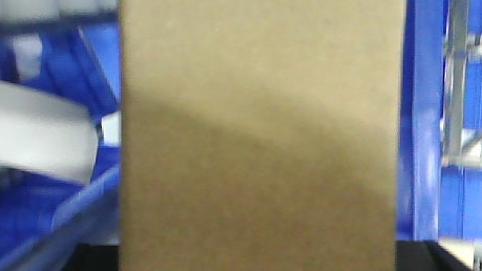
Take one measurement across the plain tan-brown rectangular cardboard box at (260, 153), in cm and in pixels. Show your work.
Physical size ≈ 4.9 cm
Edge pixels: (122, 153), (396, 153)
Size in the image = 396 - 122 = 274 px
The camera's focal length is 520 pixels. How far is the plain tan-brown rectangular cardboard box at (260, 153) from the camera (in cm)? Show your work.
Distance = focal length * physical size / size in the image = 520 * 4.9 / 274 = 9.3 cm
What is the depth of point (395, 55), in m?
0.090
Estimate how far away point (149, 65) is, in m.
0.091
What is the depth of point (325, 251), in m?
0.092
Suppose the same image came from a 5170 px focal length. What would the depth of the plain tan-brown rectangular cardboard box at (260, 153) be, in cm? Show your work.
Distance = focal length * physical size / size in the image = 5170 * 4.9 / 274 = 92.5 cm
